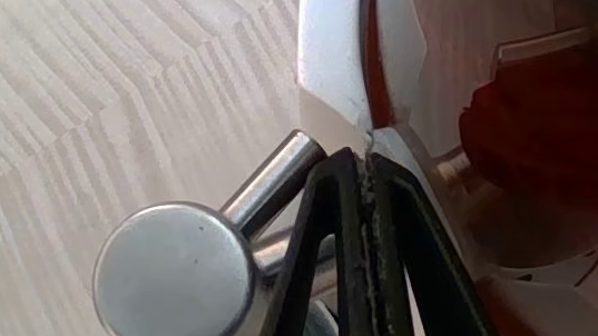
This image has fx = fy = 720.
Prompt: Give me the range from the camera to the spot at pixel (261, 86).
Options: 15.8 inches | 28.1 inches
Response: 15.8 inches

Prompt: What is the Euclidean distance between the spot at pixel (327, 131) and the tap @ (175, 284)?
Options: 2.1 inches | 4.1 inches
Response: 2.1 inches

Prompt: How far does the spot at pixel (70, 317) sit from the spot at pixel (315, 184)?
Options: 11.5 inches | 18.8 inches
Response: 11.5 inches

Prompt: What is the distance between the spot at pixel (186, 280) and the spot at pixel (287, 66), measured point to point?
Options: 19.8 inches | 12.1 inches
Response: 12.1 inches

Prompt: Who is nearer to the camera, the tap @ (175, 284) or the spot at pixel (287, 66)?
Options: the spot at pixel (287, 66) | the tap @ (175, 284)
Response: the tap @ (175, 284)

